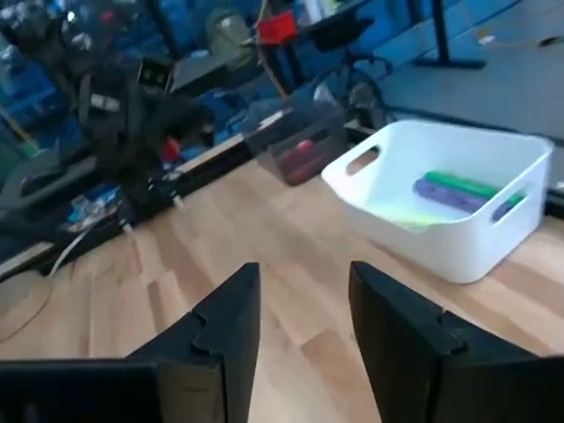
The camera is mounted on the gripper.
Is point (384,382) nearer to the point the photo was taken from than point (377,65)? yep
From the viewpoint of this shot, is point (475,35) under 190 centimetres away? nope
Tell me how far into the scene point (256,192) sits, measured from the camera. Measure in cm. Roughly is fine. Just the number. 66
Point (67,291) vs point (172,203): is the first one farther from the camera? nope
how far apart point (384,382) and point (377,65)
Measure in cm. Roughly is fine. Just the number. 406
